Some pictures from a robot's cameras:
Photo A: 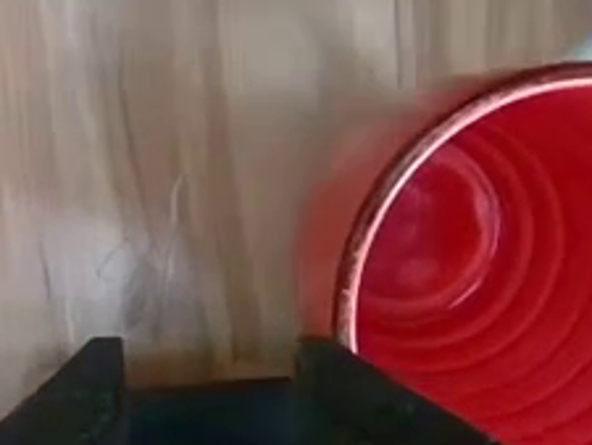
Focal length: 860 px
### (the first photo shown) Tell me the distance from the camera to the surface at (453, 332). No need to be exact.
25 cm

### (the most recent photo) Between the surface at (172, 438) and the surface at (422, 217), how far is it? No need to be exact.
9 cm

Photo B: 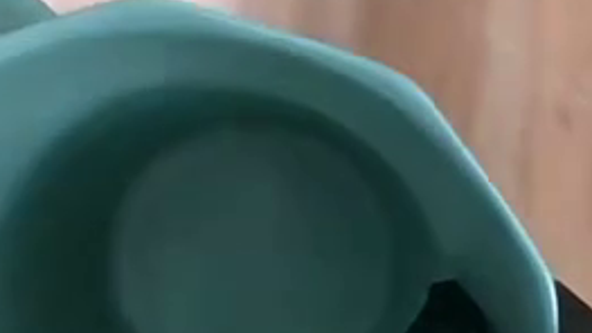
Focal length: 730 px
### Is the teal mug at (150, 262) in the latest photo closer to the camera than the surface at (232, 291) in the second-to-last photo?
Yes

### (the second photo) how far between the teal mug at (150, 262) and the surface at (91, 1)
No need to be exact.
6 cm

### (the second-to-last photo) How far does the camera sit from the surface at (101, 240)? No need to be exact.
24 cm

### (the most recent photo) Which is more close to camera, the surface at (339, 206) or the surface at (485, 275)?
The surface at (485, 275)

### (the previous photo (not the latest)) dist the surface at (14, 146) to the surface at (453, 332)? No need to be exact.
13 cm

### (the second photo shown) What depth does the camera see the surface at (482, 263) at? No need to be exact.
9 cm

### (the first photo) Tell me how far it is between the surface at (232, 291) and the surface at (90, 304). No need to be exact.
4 cm

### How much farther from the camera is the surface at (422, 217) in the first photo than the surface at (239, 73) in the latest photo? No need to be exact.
16 cm

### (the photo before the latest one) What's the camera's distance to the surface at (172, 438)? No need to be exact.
23 cm

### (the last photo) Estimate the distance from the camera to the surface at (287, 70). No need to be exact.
8 cm

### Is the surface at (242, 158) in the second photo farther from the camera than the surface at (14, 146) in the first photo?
No

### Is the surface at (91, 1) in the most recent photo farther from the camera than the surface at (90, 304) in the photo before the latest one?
No

